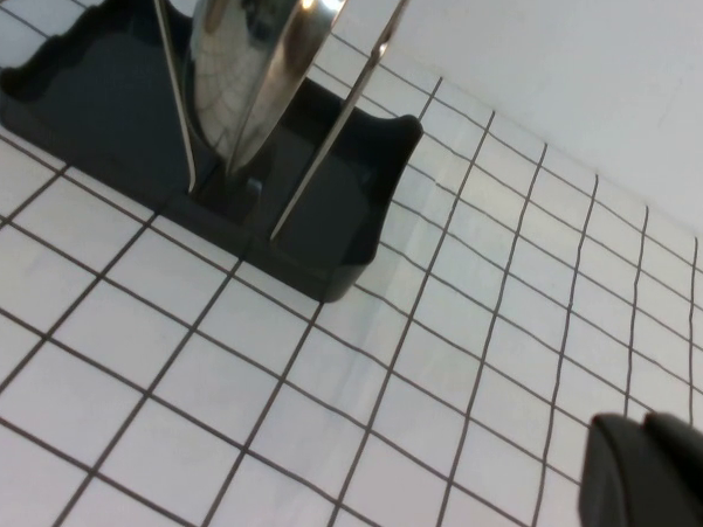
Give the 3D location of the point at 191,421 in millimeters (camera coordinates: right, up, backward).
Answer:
(-70, -69, -312)

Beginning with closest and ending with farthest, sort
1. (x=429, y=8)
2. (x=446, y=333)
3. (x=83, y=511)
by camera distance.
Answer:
(x=83, y=511) < (x=446, y=333) < (x=429, y=8)

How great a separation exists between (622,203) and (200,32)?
385 mm

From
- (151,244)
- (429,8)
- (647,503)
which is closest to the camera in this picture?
(647,503)

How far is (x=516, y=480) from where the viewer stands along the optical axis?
0.367 meters

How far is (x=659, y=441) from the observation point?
0.102 metres

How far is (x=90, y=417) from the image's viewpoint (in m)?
0.295

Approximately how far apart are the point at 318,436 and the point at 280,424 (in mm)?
20

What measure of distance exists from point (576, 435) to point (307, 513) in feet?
0.570

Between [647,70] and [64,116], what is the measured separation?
38.6 cm

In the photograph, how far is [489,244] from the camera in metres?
0.465

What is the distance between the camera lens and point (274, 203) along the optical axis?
0.406 m

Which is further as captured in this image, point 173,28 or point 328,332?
point 173,28

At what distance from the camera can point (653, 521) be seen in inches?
3.19

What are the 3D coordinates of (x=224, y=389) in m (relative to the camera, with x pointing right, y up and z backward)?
(-0.059, -0.058, -0.327)

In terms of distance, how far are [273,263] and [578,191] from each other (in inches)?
11.11

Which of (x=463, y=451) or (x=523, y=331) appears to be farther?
(x=523, y=331)

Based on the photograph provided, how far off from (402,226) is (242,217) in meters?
0.105

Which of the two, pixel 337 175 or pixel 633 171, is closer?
pixel 337 175

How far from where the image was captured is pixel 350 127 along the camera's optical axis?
451 mm

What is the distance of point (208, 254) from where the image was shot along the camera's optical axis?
366 millimetres

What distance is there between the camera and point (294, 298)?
0.373 metres

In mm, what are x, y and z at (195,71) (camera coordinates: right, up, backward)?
(-65, 80, -299)
